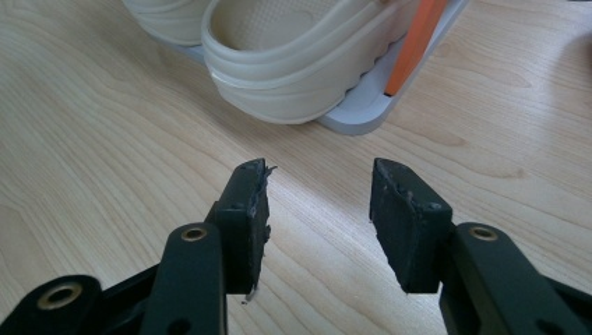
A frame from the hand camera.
<question>Is the beige slippers at (300,63) farther from the camera than the spot at pixel (196,53)?</question>
<answer>No.</answer>
<question>What depth would a depth sensor at the camera report for the spot at pixel (23,293) in millimeters?</question>
<answer>186</answer>
<question>Tell me: the spot at pixel (59,131) or the spot at pixel (263,148), which is nearer the camera?</question>
<answer>spot at pixel (263,148)</answer>
